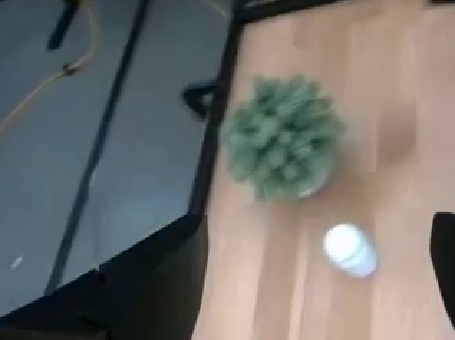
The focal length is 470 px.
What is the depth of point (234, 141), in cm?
53.9
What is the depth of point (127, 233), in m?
2.02
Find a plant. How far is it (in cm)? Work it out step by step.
Location: (283, 129)
Opposite edges: (253, 181), (318, 92)
Size in the image = sqrt((318 - 253)^2 + (181 - 92)^2) = 110 px
Physical size ≈ 12.8 cm
Depth = focal length * physical size / size in the image = 470 * 12.8 / 110 = 54.7 cm
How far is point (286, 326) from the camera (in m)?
0.54
